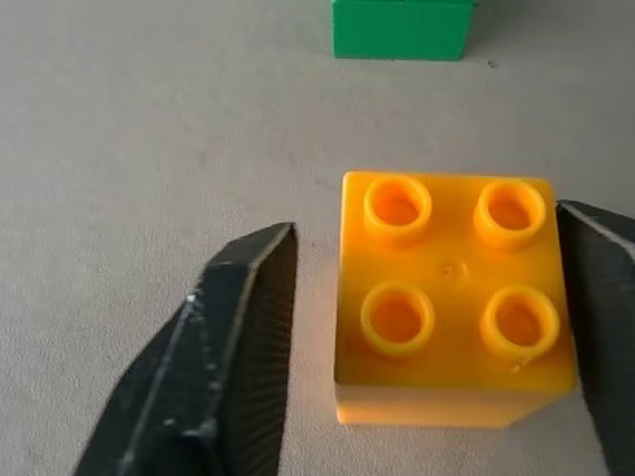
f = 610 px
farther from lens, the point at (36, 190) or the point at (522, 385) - the point at (36, 190)
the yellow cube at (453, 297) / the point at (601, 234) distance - 2.3 cm
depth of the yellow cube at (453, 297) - 8.5 cm
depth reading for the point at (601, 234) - 8.3 cm
